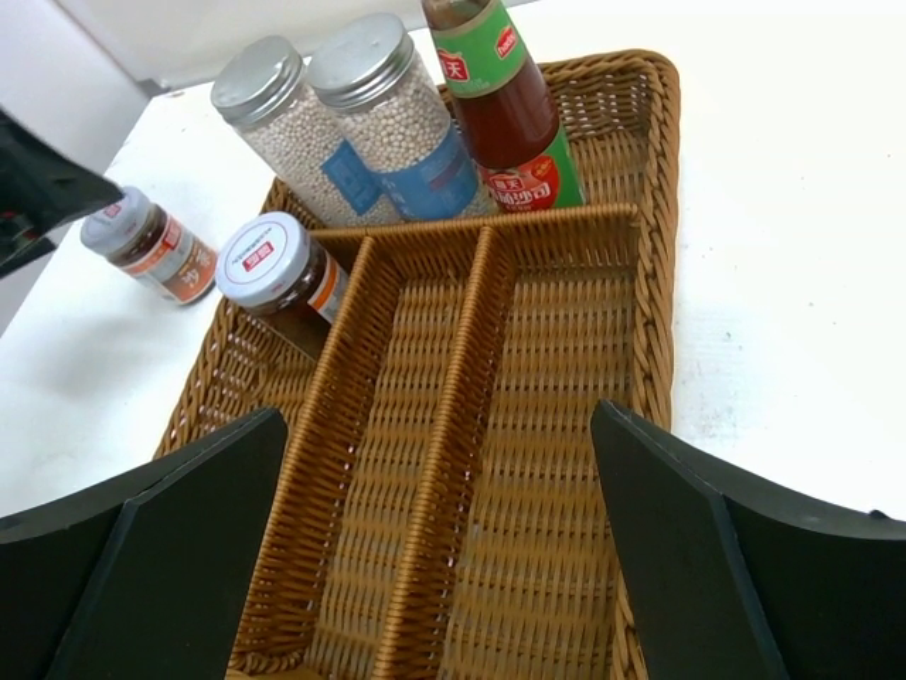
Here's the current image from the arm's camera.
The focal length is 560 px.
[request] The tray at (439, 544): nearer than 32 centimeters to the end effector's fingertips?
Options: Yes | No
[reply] Yes
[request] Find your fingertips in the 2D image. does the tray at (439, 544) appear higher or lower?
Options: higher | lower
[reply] lower
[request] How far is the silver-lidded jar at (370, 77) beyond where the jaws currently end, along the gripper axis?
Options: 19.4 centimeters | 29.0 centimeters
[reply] 19.4 centimeters
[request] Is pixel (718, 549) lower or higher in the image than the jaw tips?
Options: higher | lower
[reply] lower
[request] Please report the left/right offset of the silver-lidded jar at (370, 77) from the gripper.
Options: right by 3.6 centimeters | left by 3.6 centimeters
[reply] left by 3.6 centimeters
